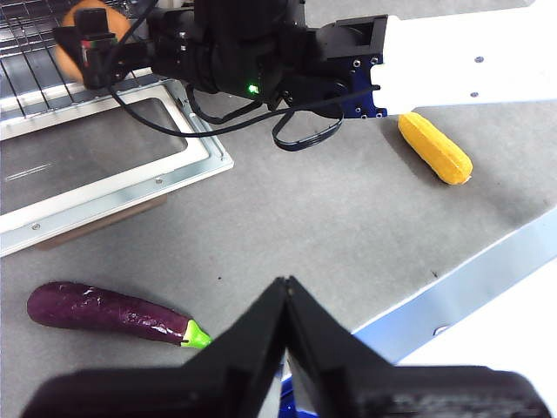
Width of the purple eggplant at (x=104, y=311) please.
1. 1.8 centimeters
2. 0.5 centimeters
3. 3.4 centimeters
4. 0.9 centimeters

3.

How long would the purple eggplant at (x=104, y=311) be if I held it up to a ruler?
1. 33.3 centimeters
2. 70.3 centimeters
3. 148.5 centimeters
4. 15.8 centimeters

4.

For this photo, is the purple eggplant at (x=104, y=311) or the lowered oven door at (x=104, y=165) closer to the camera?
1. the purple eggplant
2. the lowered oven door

1.

